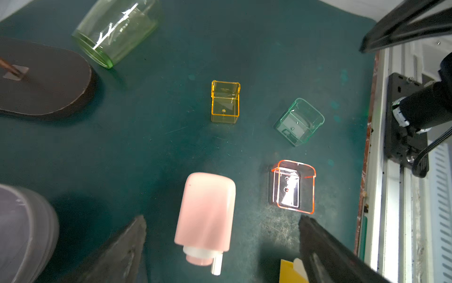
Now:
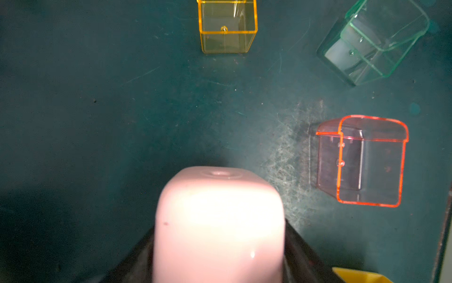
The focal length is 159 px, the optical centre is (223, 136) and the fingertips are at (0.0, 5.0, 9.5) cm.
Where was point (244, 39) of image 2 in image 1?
[233, 117]
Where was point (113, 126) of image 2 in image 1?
[158, 155]
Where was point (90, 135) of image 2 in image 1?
[144, 158]
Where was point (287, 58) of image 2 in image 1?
[257, 128]
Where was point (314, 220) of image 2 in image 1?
[270, 225]
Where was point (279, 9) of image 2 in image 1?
[253, 103]
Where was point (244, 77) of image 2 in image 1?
[232, 136]
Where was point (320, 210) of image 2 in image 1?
[274, 218]
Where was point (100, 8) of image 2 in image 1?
[161, 95]
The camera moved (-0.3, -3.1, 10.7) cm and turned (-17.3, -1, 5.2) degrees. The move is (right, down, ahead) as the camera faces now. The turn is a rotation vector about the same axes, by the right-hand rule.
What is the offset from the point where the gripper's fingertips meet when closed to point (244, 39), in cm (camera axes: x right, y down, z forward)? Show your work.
Match in image 1: (233, 117)
Lens distortion: small, but non-square pixels can throw off triangulation
Depth by eye ≈ 13.3 cm
Right of the camera ≈ 1.7 cm
Down from the camera ≈ -7.6 cm
Offset = (right, down, depth) − fingertips = (1.7, -7.6, 13.3) − (0.0, 5.0, 9.5) = (1.7, -12.6, 3.8) cm
If I closed now, would that point be between the fingertips? no
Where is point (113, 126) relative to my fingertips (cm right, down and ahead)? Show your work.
Match in image 1: (158, 155)
Lens distortion: small
With the camera's turn undone = (158, 155) rotated by (17.3, 1, -5.2) degrees = (161, 112)
Disparity in x = 161 − 113 = 48 px
Pixels from centre = 161 − 223 = -62 px
Depth = (focal length × move right − pixels from centre × move ahead) ÷ disparity = (159 × (-0.3) − (-62) × 10.7) ÷ 48 = (-47.7 − (-663.4)) ÷ 48 = 615.7 ÷ 48 = 12.8 cm
Right of the camera = (x − centre x) × depth ÷ focal length = (113 − 223) × 12.8 ÷ 159 = -8.9 cm
Down from the camera = (y − centre y) × depth ÷ focal length = (126 − 136) × 12.8 ÷ 159 = -0.8 cm
Offset = (right, down, depth) − fingertips = (-8.9, -0.8, 12.8) − (0.0, 5.0, 9.5) = (-8.9, -5.8, 3.3) cm
If I closed now, would that point be between the fingertips? no
